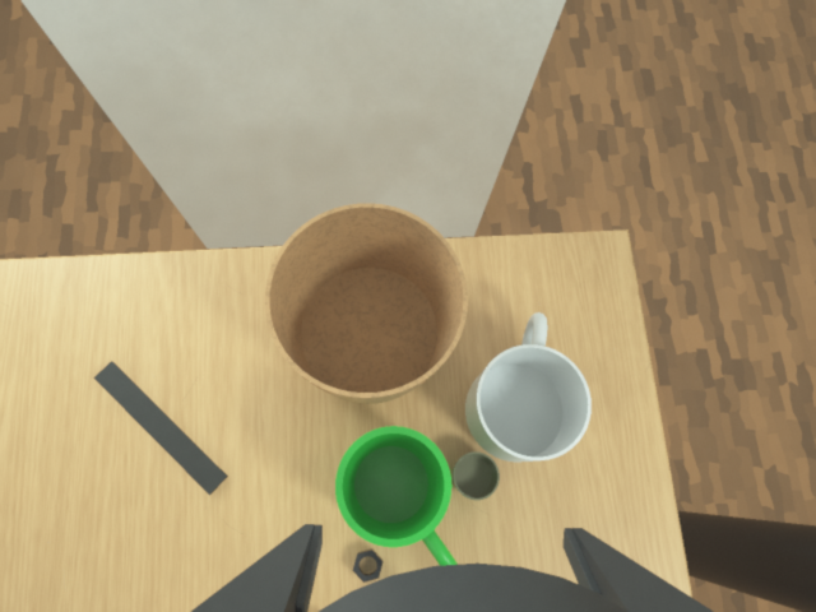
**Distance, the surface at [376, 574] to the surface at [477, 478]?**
10 centimeters

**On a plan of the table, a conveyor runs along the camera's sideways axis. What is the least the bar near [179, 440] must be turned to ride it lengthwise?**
42 degrees

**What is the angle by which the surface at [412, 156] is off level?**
90 degrees

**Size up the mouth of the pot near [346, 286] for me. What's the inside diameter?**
12 centimeters

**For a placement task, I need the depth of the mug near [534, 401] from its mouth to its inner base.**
6 centimeters

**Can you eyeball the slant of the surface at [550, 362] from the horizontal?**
90 degrees

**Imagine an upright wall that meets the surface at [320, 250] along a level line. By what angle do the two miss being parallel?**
4 degrees

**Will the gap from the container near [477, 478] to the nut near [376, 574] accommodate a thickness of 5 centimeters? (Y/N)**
Y

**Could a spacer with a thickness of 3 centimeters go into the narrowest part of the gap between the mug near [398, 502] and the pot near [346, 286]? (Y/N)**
N

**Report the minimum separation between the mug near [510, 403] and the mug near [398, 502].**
3 centimeters

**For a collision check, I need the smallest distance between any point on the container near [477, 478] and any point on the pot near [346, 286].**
6 centimeters

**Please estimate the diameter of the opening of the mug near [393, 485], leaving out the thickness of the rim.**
6 centimeters

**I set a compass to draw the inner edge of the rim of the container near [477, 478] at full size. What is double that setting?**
3 centimeters

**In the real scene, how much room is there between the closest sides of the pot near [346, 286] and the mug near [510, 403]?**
3 centimeters

